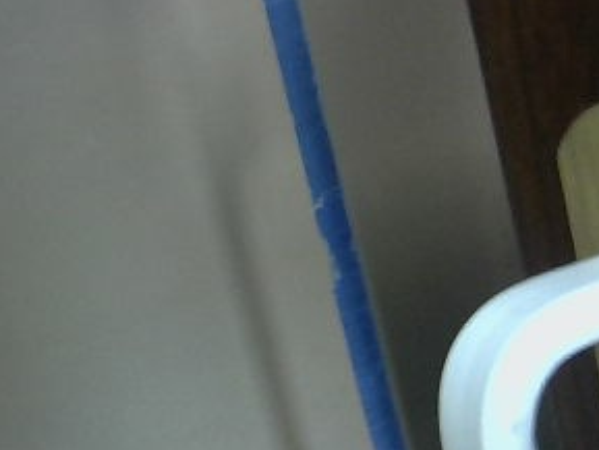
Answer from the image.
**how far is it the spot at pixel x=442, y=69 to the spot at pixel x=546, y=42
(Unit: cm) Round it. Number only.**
12

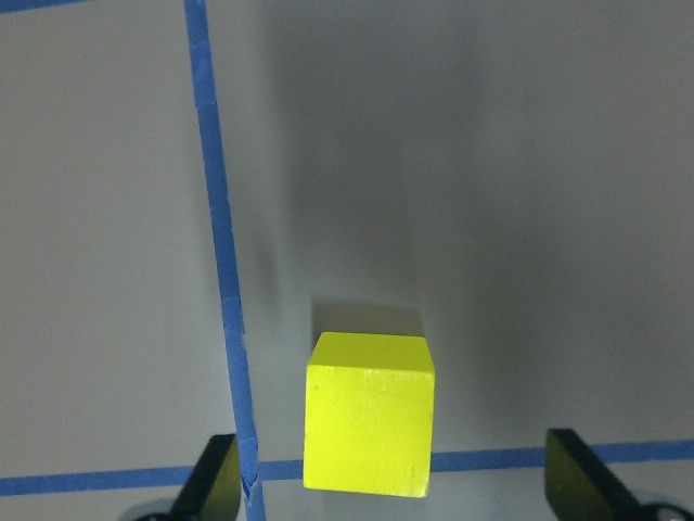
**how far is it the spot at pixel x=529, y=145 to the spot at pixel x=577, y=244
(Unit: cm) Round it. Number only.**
5

